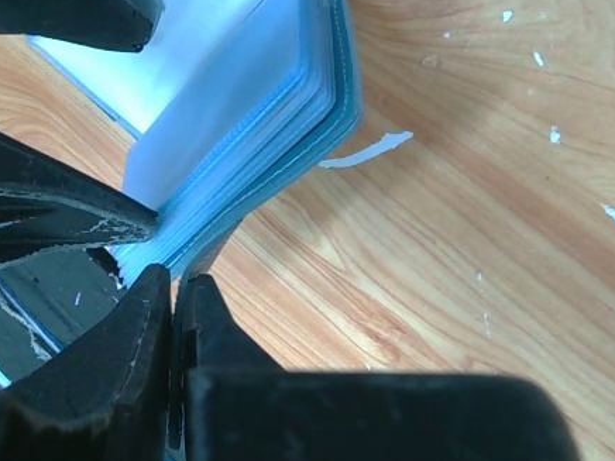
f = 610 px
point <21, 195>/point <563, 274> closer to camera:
point <21, 195>
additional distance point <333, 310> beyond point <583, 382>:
3.1 cm
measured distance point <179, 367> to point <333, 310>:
13.7 cm
